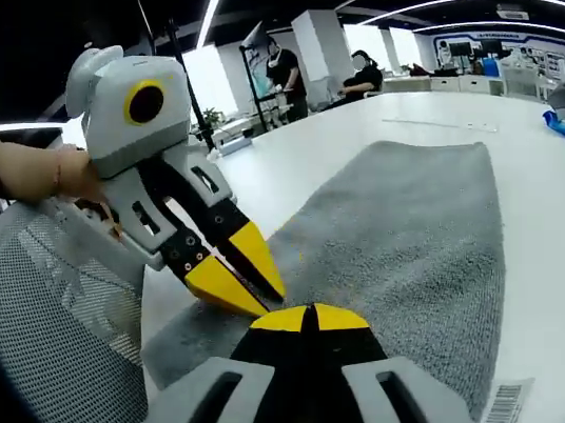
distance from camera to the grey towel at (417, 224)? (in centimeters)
14.6 cm
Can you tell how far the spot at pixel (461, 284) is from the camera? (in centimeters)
9.2 cm
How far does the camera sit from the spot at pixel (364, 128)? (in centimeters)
45.6 cm
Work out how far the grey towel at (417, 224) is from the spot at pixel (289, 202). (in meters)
0.154 m
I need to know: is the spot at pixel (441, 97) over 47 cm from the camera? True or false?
true
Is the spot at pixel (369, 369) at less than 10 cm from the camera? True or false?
true
